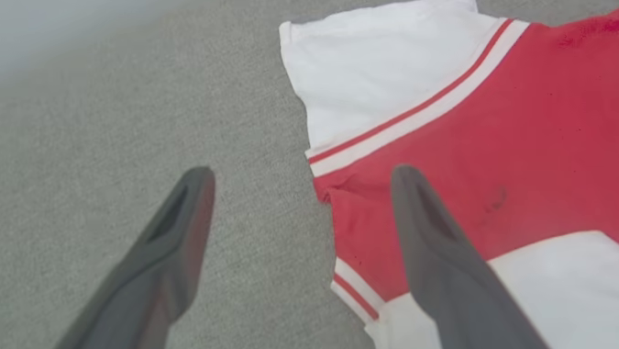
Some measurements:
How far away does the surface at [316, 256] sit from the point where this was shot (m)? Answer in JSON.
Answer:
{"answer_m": 0.254}
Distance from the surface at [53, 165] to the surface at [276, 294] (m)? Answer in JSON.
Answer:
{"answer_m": 0.193}
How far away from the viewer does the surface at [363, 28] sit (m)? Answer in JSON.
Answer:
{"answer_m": 0.318}
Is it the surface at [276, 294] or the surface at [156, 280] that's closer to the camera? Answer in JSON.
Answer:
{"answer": "surface at [156, 280]"}
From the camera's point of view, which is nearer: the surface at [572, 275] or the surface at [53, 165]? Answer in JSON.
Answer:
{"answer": "surface at [572, 275]"}
